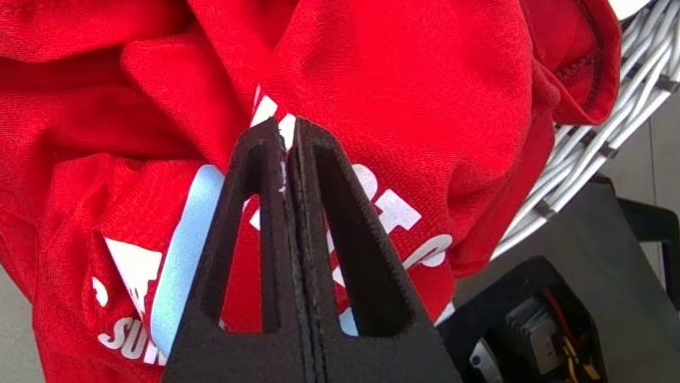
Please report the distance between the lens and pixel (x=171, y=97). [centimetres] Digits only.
15.7
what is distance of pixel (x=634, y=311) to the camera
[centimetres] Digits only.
57.4
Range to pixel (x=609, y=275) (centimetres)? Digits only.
54.2
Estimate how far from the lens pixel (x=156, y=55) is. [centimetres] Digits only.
16.1
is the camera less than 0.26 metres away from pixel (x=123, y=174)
Yes.
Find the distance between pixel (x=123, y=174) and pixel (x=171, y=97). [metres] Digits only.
0.026
